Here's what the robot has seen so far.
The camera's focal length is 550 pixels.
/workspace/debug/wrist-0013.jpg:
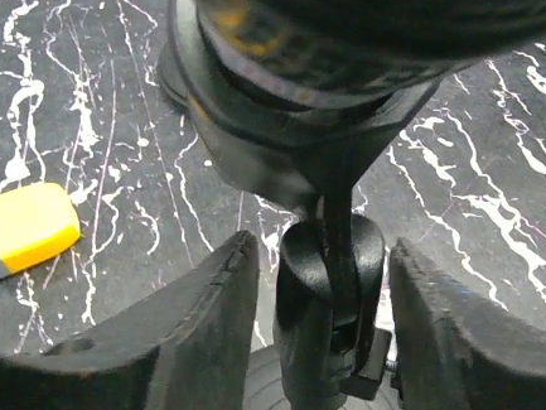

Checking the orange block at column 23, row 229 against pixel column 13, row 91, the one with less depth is the orange block at column 23, row 229.
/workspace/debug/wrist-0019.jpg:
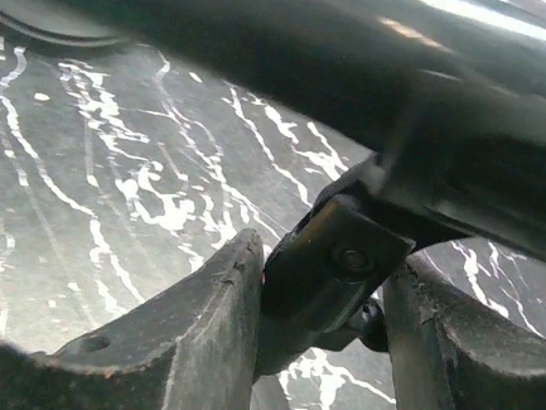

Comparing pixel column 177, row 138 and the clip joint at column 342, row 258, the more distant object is pixel column 177, row 138.
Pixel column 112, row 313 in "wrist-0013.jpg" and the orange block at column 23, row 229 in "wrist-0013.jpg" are 6.8 cm apart.
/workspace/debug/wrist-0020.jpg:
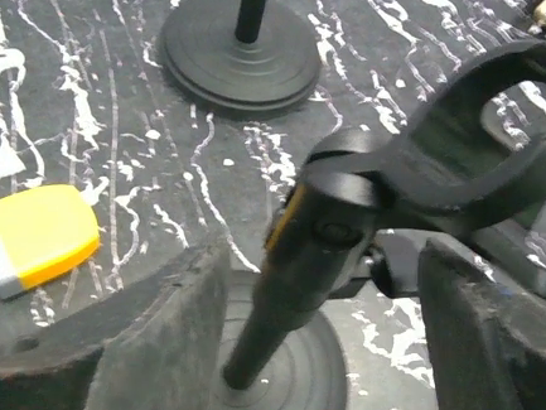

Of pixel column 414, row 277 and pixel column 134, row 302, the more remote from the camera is pixel column 414, row 277.
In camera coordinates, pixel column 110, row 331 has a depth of 8.5 cm.
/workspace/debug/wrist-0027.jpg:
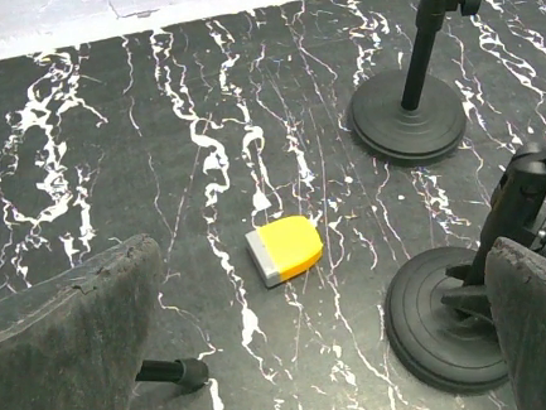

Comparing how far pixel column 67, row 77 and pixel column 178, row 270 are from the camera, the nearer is pixel column 178, row 270.
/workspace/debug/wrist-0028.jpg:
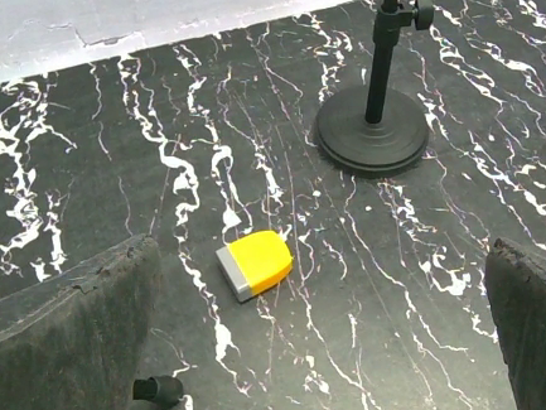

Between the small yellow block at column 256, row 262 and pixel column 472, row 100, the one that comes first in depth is the small yellow block at column 256, row 262.
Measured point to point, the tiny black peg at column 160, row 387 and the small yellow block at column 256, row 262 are 11.3 cm apart.
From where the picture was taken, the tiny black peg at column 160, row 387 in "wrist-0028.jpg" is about 38.0 cm away.
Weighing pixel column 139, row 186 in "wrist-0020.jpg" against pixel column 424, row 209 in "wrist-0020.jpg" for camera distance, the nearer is pixel column 424, row 209 in "wrist-0020.jpg".
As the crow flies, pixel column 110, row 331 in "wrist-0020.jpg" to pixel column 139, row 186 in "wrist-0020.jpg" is 24.3 cm.
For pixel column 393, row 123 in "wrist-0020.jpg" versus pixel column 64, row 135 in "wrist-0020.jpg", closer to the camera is pixel column 64, row 135 in "wrist-0020.jpg".
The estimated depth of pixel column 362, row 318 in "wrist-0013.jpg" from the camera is 11.5 cm.
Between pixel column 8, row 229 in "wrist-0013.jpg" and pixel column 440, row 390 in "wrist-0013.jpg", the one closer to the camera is pixel column 440, row 390 in "wrist-0013.jpg".
